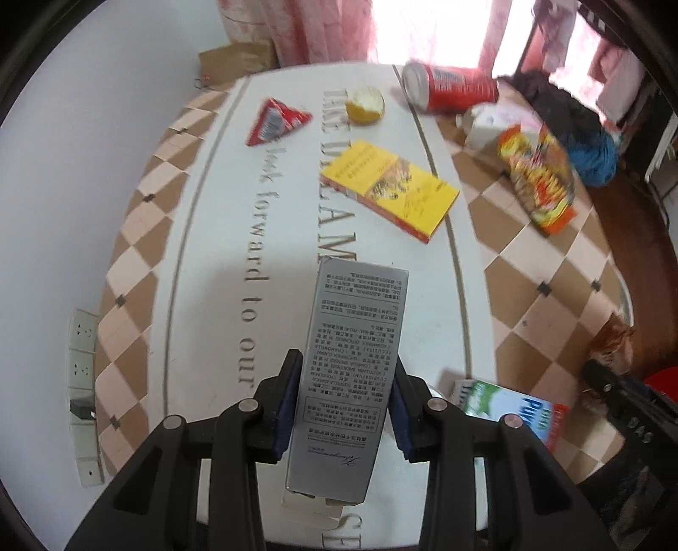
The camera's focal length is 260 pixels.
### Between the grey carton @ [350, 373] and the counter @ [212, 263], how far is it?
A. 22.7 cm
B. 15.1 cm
B. 15.1 cm

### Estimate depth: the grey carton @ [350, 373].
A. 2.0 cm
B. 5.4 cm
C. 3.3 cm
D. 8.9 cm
D. 8.9 cm

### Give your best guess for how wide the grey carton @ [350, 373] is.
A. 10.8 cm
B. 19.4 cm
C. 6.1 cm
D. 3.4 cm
D. 3.4 cm

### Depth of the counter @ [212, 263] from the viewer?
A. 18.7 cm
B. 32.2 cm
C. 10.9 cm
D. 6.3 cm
A. 18.7 cm

